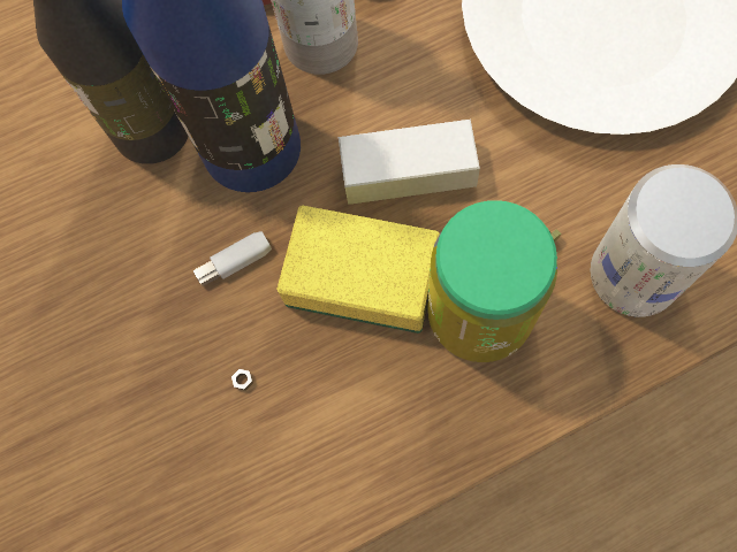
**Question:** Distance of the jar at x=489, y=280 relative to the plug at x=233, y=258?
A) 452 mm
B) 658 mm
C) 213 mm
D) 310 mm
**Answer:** C

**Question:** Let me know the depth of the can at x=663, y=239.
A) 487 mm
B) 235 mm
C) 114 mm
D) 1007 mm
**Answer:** A

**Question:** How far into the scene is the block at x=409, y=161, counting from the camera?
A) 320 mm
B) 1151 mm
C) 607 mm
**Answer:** C

